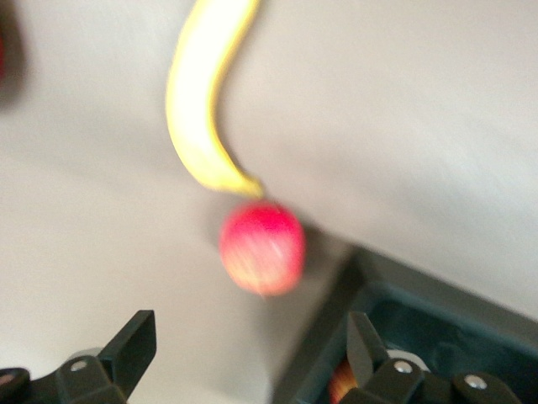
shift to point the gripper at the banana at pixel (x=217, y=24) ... Left 3 centimetres, then up 20 centimetres.
